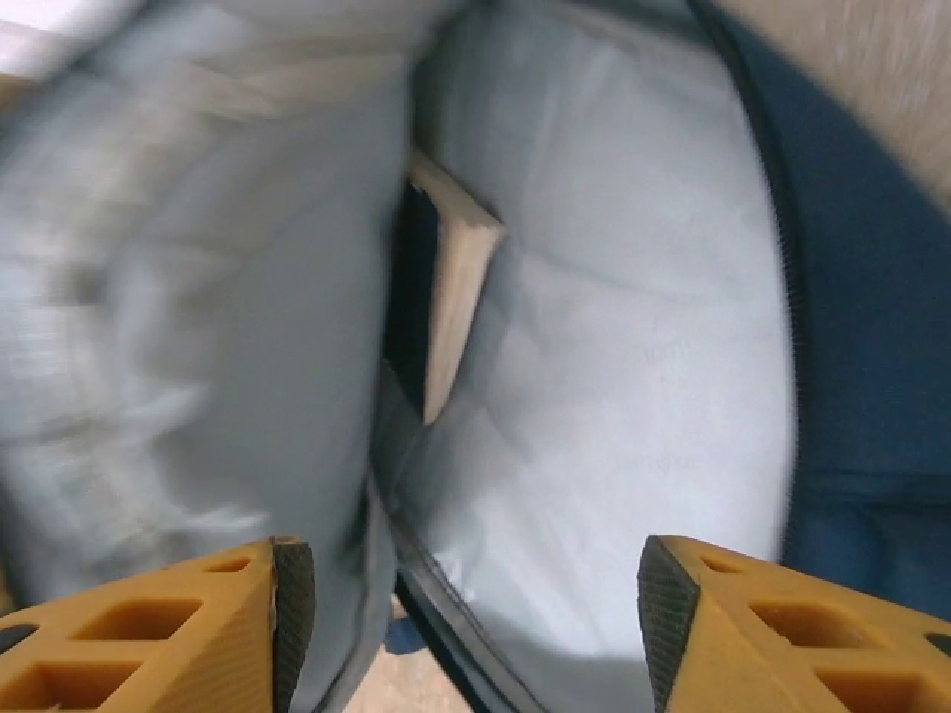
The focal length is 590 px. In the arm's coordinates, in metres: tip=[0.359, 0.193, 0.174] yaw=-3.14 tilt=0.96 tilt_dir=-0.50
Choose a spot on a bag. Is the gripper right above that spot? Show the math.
Bag: at (708, 355)
Where the gripper would land: (863, 435)
Offset right in the picture ≈ -0.058 m
Offset up in the picture ≈ 0.024 m
Picture right, in the arm's axes = (cos(yaw), sin(yaw)) = (cos(-3.14), sin(-3.14)) = (-1.000, -0.002)
Picture up, in the arm's axes = (-sin(yaw), cos(yaw)) = (0.002, -1.000)
Move = offset right · picture right + offset up · picture up = -0.058 · (-1.000, -0.002) + 0.024 · (0.002, -1.000) = (0.058, -0.024) m
Goal = tip + move = (0.359, 0.193) + (0.058, -0.024) = (0.417, 0.169) m
Distance to move = √(0.058² + (-0.024)²) = 0.063 m
Lined up (within 0.02 m)? 0.063 ≥ 0.02, so no
